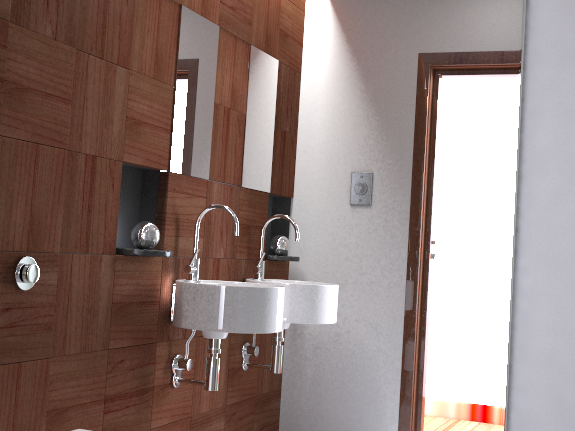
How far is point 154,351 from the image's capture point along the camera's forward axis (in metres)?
1.88

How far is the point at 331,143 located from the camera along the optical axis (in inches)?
69.1

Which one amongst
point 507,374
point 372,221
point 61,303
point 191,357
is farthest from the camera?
point 61,303

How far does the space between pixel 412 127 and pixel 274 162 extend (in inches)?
11.5

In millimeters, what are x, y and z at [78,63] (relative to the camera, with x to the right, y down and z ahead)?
(-472, -343, 1996)

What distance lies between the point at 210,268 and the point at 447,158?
538mm

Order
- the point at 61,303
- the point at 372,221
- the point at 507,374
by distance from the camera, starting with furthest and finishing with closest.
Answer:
the point at 61,303
the point at 372,221
the point at 507,374

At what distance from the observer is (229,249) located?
1826 mm

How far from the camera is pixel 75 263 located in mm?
1965

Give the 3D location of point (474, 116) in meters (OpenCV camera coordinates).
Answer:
(0.35, -0.19, 1.65)

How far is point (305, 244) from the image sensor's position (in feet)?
5.79

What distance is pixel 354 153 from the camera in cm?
174

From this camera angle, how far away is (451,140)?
1.67m

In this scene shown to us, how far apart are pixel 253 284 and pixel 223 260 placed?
84mm

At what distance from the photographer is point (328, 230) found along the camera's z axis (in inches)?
68.8

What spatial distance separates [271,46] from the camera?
71.6 inches

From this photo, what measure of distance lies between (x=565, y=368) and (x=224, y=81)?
34.6 inches

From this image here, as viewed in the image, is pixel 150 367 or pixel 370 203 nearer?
pixel 370 203

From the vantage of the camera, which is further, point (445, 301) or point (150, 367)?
point (150, 367)

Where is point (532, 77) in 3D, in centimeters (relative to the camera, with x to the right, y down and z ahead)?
(46, -26, 164)

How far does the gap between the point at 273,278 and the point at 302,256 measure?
8 centimetres

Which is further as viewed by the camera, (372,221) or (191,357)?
(191,357)

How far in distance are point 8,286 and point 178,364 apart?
469 millimetres
